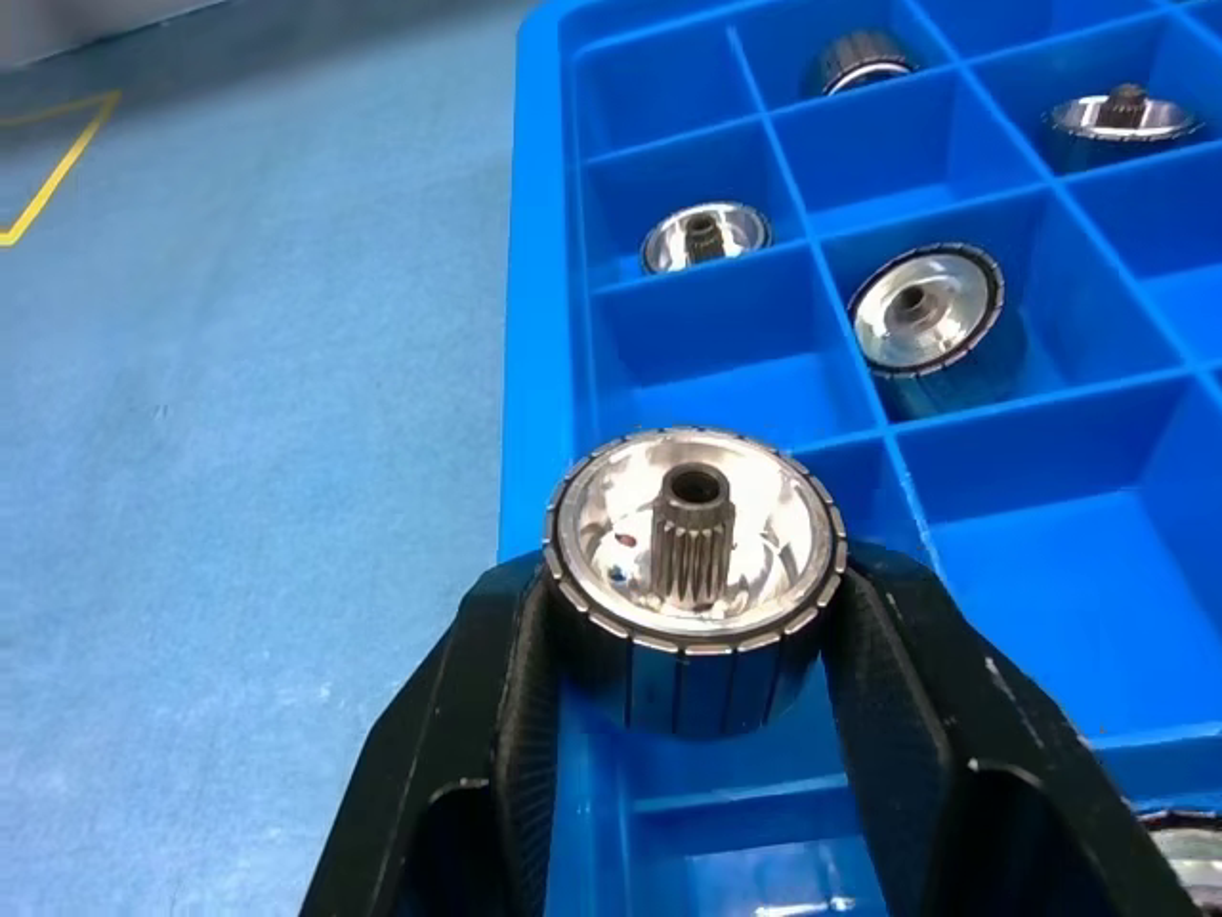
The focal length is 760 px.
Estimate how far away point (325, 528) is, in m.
0.200
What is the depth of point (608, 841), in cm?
8.8
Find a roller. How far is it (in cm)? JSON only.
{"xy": [694, 572], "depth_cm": 8.9}
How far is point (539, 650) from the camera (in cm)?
8.6
